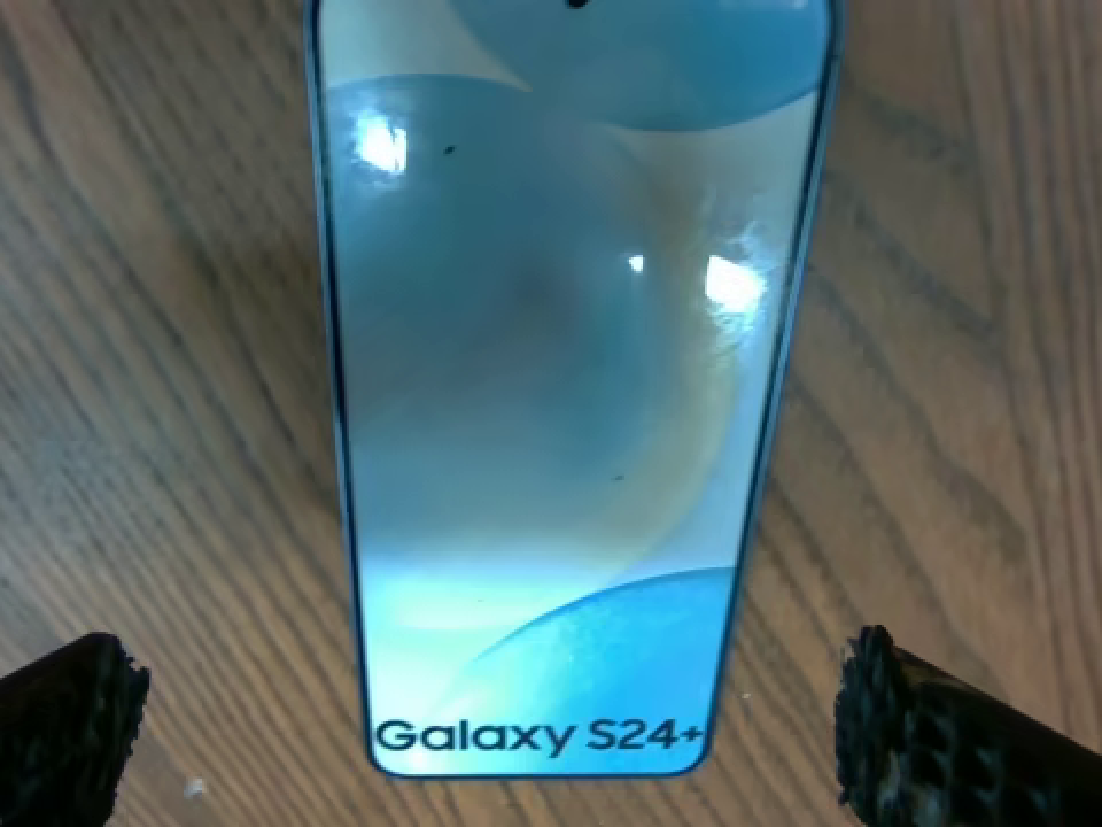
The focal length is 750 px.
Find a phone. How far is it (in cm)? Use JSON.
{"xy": [570, 141], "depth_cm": 11.1}
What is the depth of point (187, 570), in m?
0.151
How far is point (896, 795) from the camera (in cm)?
8.6
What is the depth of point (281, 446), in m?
0.141
